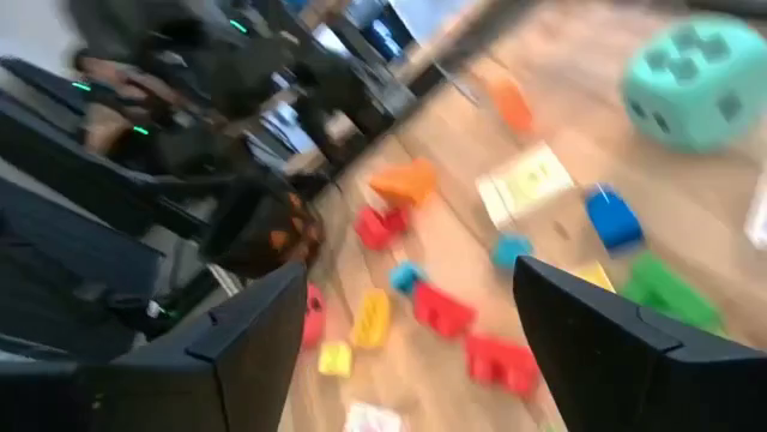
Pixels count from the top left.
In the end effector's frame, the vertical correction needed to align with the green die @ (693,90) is 4 cm up.
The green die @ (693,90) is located 33 cm from the end effector's fingertips.
